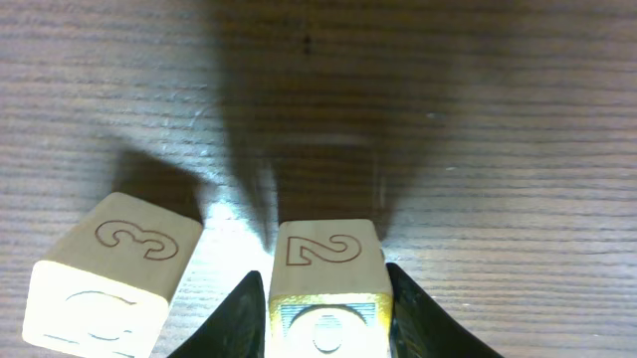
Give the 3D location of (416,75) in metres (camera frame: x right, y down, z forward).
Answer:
(0.026, -0.026, 0.082)

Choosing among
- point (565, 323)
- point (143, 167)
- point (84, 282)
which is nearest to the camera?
point (84, 282)

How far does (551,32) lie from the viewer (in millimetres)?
78

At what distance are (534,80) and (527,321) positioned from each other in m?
0.094

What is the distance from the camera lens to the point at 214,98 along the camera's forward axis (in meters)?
0.084

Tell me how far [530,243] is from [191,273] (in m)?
0.115

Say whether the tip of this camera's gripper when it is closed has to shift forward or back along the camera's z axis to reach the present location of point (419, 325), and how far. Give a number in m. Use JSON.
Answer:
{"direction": "back", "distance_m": 0.032}

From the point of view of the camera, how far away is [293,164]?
93mm

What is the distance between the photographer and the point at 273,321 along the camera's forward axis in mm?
79

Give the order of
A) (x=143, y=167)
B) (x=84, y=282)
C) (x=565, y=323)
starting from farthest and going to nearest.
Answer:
(x=565, y=323) → (x=143, y=167) → (x=84, y=282)

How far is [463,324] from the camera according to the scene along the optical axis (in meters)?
0.124

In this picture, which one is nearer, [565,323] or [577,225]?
[577,225]

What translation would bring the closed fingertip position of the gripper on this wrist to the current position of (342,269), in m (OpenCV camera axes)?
(0.007, -0.011, -0.013)

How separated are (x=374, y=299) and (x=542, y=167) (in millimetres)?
65

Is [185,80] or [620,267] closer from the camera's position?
[185,80]

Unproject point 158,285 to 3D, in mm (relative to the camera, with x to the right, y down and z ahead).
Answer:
(-37, 26, 75)

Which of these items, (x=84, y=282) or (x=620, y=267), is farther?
(x=620, y=267)

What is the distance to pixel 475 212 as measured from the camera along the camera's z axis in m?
0.101

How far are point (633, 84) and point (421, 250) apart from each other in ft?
0.238

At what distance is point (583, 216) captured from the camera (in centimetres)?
10.3

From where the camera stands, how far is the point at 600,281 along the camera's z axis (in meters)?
0.115

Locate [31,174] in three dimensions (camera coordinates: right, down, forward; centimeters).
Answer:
(-8.2, -0.1, 9.3)

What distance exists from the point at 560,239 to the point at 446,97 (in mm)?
67

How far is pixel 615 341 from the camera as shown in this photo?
0.130 metres

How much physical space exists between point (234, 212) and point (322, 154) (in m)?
0.033

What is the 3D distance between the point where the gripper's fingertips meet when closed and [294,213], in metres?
0.025

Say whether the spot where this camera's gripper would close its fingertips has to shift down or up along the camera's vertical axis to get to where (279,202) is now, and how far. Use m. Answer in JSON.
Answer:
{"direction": "up", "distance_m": 0.027}
